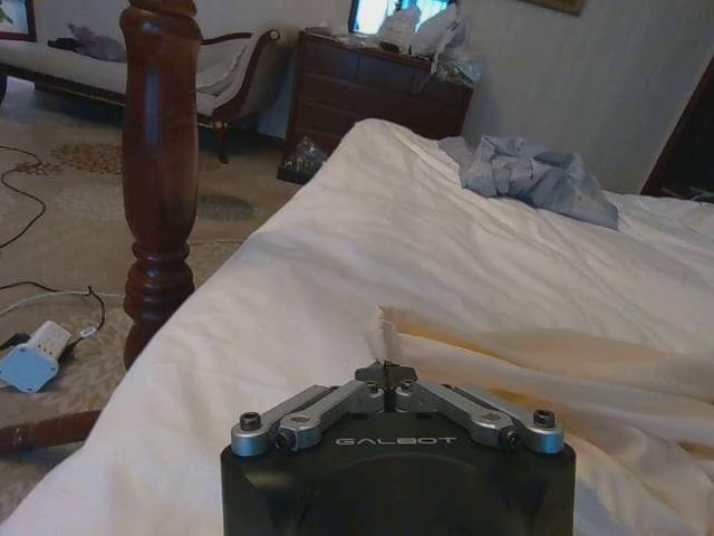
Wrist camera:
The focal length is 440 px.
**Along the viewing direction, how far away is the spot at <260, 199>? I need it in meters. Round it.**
It's roughly 2.48 m from the lens.

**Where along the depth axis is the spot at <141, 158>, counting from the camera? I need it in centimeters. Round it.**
I'd estimate 56 cm.

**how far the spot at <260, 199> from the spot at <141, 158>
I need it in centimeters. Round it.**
It's about 197 cm.

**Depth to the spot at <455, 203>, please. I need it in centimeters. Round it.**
The camera is 88 cm from the spot at <455, 203>.

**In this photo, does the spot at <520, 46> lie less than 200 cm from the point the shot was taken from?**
no

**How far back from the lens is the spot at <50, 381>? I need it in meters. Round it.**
It's 1.04 m away.

